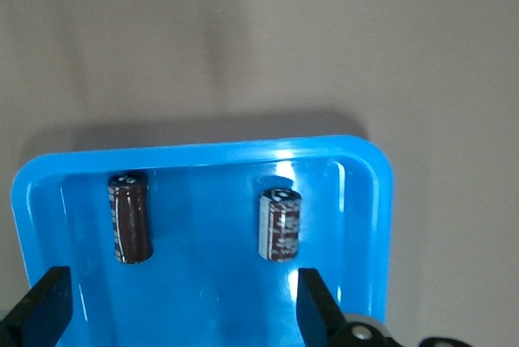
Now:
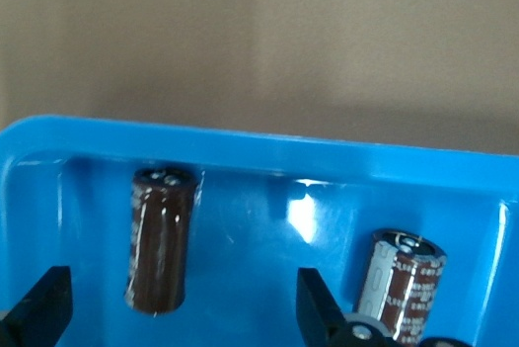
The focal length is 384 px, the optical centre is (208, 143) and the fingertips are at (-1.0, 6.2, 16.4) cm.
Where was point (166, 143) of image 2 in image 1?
[122, 160]
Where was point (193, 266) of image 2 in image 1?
[156, 230]
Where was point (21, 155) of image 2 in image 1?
[35, 181]
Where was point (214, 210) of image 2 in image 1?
[164, 193]
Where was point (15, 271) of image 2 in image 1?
[43, 251]
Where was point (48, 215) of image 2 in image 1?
[58, 213]
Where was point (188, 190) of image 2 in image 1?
[142, 184]
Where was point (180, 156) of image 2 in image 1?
[132, 166]
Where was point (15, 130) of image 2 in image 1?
[29, 167]
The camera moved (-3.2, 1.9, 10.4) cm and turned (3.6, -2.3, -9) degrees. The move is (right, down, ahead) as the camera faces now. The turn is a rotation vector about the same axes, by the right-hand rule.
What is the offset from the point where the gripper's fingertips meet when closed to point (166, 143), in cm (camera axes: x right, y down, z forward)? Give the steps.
Same point in image 1: (122, 160)
Lens distortion: small
Corrected for the turn = (122, 160) rotated by (-3.6, 2.3, 9) degrees = (134, 172)
Disparity in x = 134 - 166 = -32 px
Pixels from centre = 134 - 208 = -74 px
Depth = (focal length * move right - pixels from centre * move ahead) / disparity = (384 * (-3.2) - (-74) * 10.4) / (-32) = (-1228.8 - (-769.6)) / (-32) = -459.2 / (-32) = 14.3 cm
Right of the camera = (x - centre x) * depth / focal length = (166 - 208) * 14.3 / 384 = -1.6 cm
Down from the camera = (y - centre y) * depth / focal length = (143 - 143) * 14.3 / 384 = 0.0 cm
From the fingertips = (right, down, depth) - fingertips = (-1.6, 0.0, 14.3) - (-1.0, 6.2, 16.4) = (-0.6, -6.2, -2.1) cm
If I closed now, would that point be between the fingertips? no
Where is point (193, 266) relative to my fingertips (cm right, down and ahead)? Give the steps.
Same point in image 1: (156, 230)
Lens distortion: small
Corrected for the turn = (156, 230) rotated by (-3.6, 2.3, 9) degrees = (156, 247)
Disparity in x = 156 - 193 = -37 px
Pixels from centre = 156 - 208 = -52 px
Depth = (focal length * move right - pixels from centre * move ahead) / disparity = (384 * (-3.2) - (-52) * 10.4) / (-37) = (-1228.8 - (-540.8)) / (-37) = -688 / (-37) = 18.6 cm
Right of the camera = (x - centre x) * depth / focal length = (193 - 208) * 18.6 / 384 = -0.7 cm
Down from the camera = (y - centre y) * depth / focal length = (266 - 143) * 18.6 / 384 = 6.0 cm
From the fingertips = (right, down, depth) - fingertips = (-0.7, 6.0, 18.6) - (-1.0, 6.2, 16.4) = (0.3, -0.2, 2.2) cm
If I closed now, would that point be between the fingertips? no
